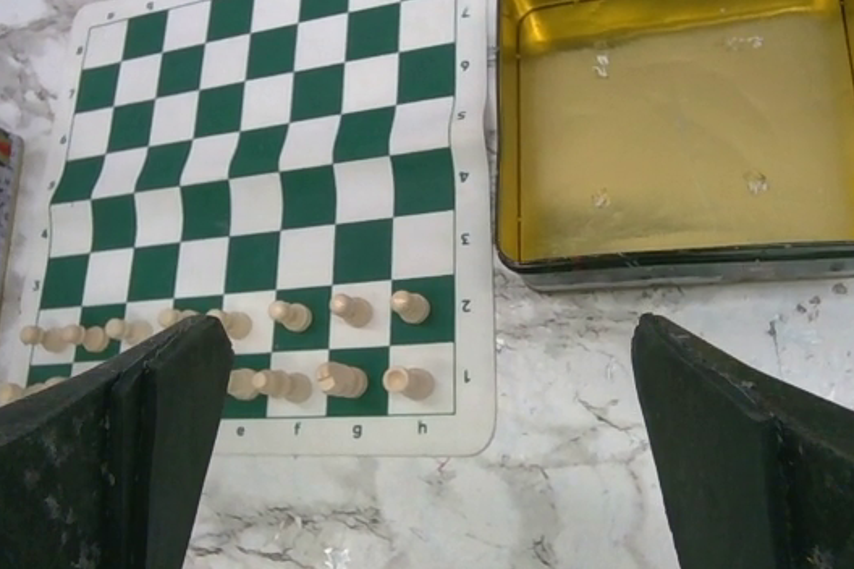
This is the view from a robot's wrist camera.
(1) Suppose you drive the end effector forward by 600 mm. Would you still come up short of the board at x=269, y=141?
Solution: no
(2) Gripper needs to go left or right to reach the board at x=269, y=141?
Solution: left
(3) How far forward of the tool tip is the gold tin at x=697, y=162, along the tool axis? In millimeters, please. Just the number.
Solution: 178
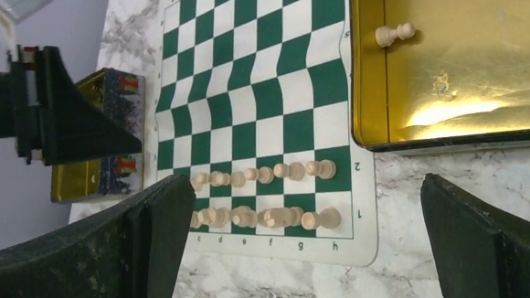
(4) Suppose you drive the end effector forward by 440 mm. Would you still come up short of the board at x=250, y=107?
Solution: no
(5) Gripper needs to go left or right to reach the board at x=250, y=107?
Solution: left
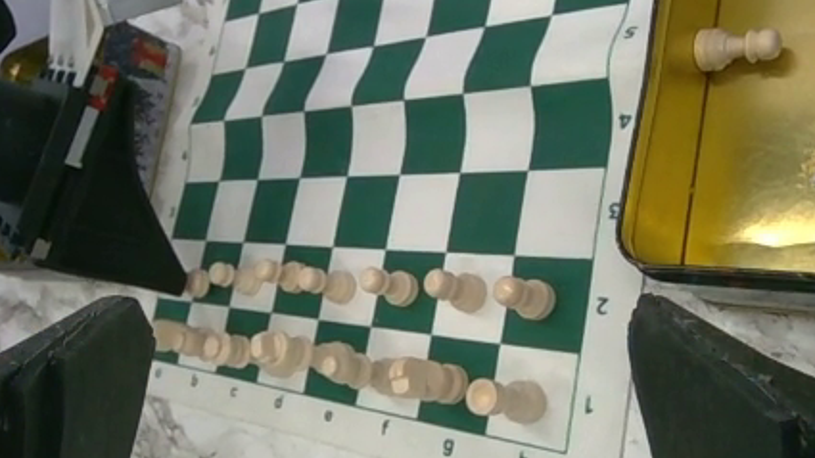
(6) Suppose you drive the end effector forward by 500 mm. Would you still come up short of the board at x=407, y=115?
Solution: no
